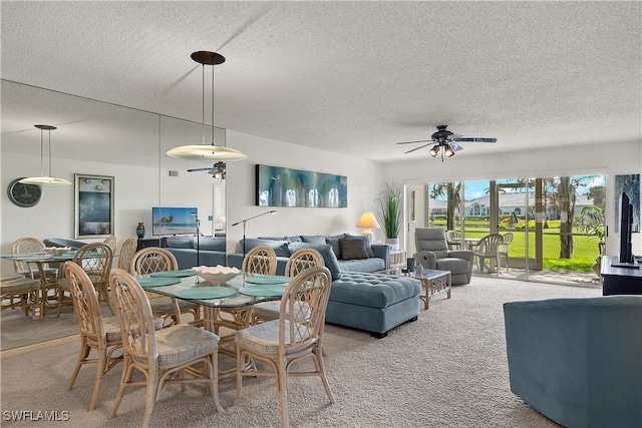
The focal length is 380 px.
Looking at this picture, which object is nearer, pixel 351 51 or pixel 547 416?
pixel 547 416

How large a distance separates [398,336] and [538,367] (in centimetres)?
167

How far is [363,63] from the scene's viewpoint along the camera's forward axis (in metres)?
3.10

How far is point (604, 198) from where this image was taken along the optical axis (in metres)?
6.62

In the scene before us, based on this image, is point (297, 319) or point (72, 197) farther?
point (72, 197)

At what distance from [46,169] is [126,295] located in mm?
2438

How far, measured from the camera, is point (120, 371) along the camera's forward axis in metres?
3.02

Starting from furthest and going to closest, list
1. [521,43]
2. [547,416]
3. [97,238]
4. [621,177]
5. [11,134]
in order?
[621,177] > [97,238] > [11,134] > [521,43] > [547,416]

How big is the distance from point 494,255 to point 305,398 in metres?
6.29

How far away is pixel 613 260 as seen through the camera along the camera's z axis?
3857mm

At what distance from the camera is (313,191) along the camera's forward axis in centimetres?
714

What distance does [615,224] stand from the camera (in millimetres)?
6406

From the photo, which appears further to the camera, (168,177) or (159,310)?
(168,177)

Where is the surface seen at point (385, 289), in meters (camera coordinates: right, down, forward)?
(0.65, 0.76, 3.86)

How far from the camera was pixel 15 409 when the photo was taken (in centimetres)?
241

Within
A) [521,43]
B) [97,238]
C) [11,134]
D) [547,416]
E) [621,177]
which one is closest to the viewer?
[547,416]

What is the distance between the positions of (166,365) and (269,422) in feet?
2.26

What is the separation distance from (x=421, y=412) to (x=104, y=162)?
3.96 meters

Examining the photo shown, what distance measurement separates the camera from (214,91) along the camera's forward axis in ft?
12.6

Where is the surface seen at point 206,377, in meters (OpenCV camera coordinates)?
(-0.78, 1.11, 2.59)

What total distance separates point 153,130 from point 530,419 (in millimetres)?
4659

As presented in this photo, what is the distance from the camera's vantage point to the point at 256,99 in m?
4.10

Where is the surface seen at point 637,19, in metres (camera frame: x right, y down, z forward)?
(1.97, -1.21, 2.38)
